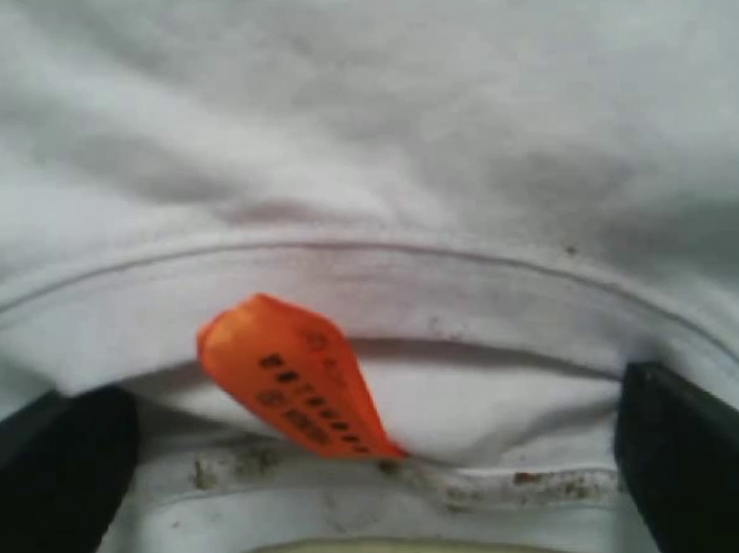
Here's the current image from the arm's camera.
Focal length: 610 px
distance from camera to point x=733, y=34: 9.7cm
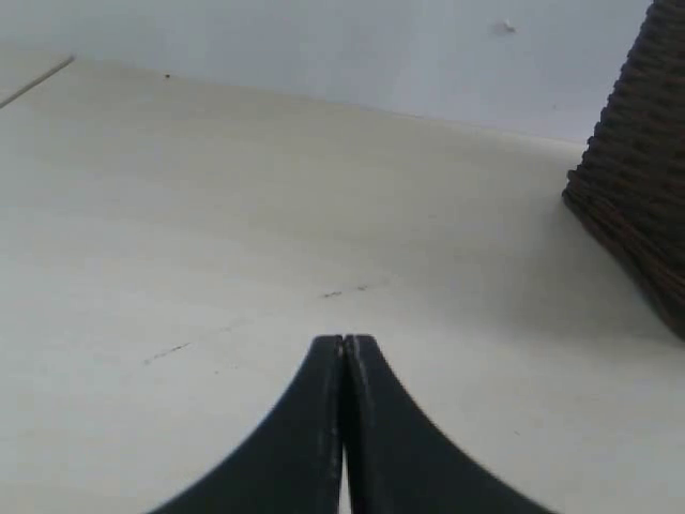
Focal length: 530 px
distance from camera to point x=421, y=321: 37.3cm
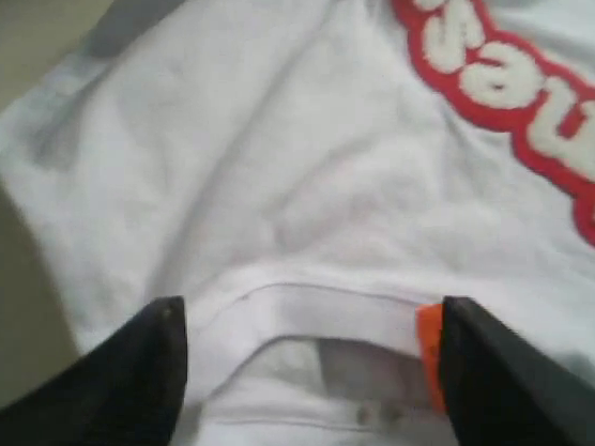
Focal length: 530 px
distance from camera to point x=441, y=173: 24.1cm
